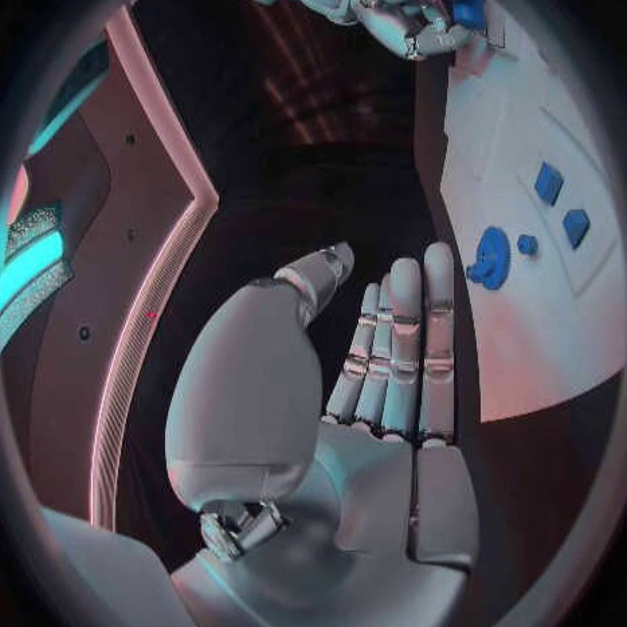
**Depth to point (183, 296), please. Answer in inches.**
Around 38.2 in.

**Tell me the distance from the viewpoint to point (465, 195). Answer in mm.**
Around 205 mm.

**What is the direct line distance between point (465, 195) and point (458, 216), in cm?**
Around 3.8 cm.

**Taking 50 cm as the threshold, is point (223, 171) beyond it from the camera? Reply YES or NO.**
YES.

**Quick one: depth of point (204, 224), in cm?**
Around 119.6 cm.

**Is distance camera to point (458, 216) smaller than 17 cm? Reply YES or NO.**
NO.

